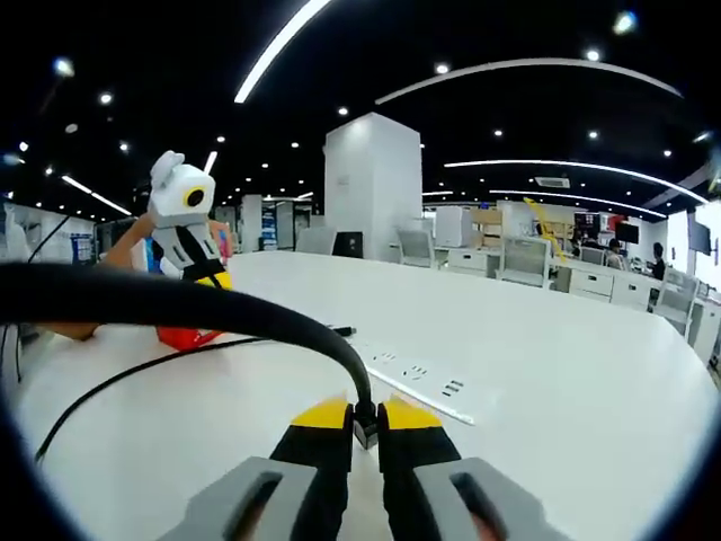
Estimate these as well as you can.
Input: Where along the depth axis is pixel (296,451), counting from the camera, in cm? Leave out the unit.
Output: 6
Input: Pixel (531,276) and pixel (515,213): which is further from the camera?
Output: pixel (515,213)
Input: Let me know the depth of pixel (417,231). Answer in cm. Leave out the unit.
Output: 235
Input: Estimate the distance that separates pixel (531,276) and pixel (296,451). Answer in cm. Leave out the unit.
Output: 208
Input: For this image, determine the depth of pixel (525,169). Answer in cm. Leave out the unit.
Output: 401
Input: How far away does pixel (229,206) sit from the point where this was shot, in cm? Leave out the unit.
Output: 517
